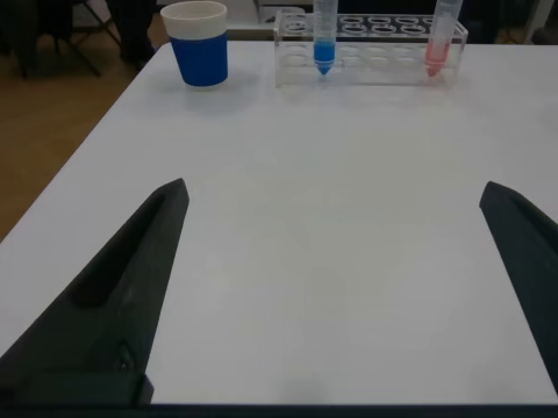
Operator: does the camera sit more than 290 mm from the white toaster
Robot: No white toaster in view, so I can't say.
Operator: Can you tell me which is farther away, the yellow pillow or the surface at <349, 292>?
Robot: I can't find the yellow pillow in this picture.
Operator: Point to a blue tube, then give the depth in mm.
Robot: <326, 34>, 452 mm
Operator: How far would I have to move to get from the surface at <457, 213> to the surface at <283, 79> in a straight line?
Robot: 297 mm
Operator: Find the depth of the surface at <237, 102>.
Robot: 467 mm
